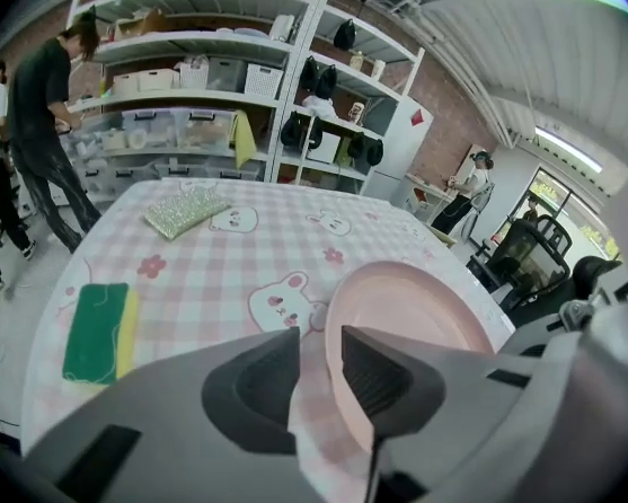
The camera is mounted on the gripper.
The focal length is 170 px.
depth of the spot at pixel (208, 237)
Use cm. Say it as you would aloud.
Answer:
twenty-one centimetres
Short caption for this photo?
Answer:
Robot gripper over a table in a workshop
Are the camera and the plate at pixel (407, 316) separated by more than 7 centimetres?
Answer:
yes
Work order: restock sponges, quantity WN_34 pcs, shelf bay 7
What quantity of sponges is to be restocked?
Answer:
WN_34 pcs
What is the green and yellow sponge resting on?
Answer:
The tablecloth-covered table
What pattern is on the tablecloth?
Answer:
Pink and white checks with cartoon animals and flowers
